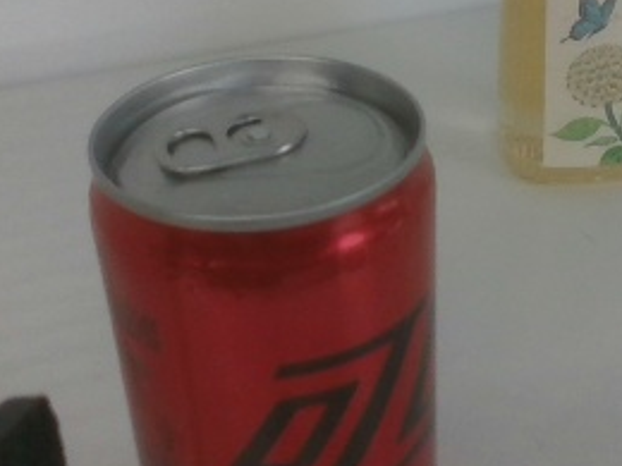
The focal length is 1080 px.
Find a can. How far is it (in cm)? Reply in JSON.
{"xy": [273, 357], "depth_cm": 16.5}
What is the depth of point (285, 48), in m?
0.559
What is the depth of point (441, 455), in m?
0.307
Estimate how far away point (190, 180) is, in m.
0.166
